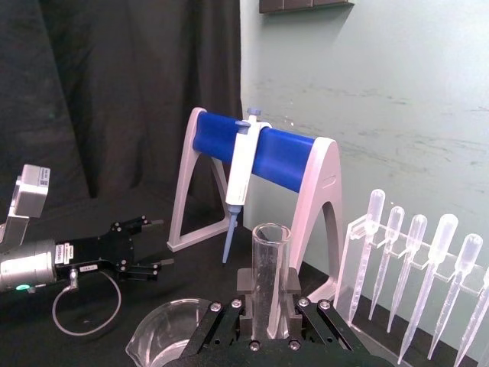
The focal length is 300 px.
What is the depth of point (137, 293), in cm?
50.1
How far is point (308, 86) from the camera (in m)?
0.807
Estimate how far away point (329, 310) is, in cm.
13.7
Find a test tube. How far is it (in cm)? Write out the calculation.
Location: (270, 317)
Endpoints: (252, 281), (287, 282)
Size in the image = √((287 − 252)² + (282 − 281)²) = 35 px
Physical size ≈ 1.6 cm
Depth = focal length × physical size ÷ size in the image = 300 × 1.6 ÷ 35 = 13.7 cm
